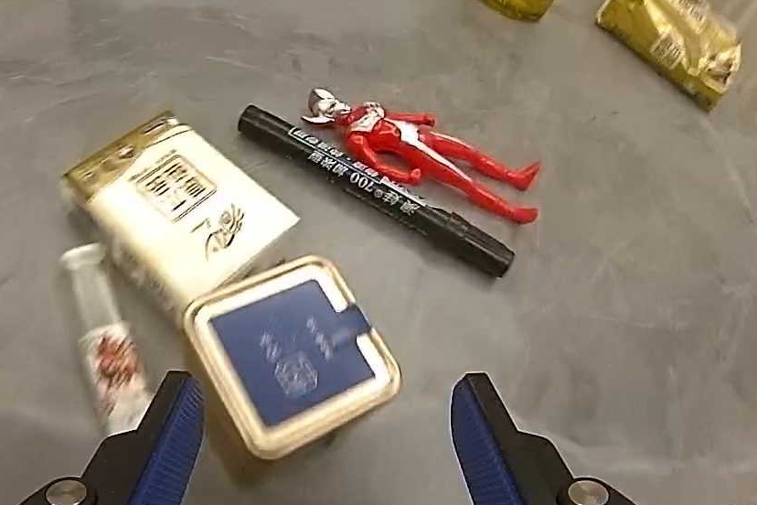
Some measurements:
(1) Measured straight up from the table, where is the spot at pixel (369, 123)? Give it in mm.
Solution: 16mm
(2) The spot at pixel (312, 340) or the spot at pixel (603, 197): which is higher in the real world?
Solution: The spot at pixel (312, 340)
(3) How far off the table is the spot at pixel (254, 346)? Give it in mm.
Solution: 50mm
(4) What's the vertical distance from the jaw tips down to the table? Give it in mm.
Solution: 62mm
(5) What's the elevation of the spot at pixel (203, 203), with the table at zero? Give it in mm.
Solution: 26mm
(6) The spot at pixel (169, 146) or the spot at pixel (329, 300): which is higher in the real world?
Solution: The spot at pixel (329, 300)
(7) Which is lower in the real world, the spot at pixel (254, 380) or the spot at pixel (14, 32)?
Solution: The spot at pixel (14, 32)
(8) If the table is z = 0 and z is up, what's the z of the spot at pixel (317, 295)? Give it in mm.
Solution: 50mm
